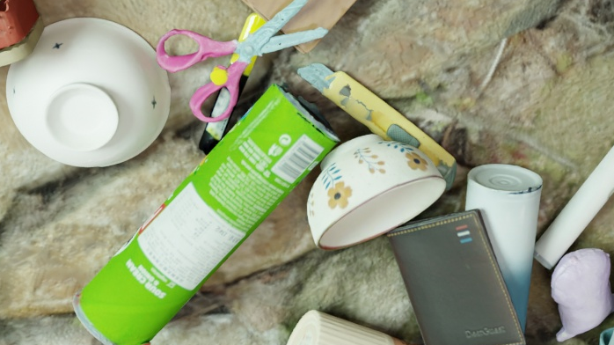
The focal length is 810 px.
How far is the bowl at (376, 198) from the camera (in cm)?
64.5
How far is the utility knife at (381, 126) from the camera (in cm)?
67.2
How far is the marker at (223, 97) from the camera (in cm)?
63.1
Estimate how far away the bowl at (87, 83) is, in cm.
58.5
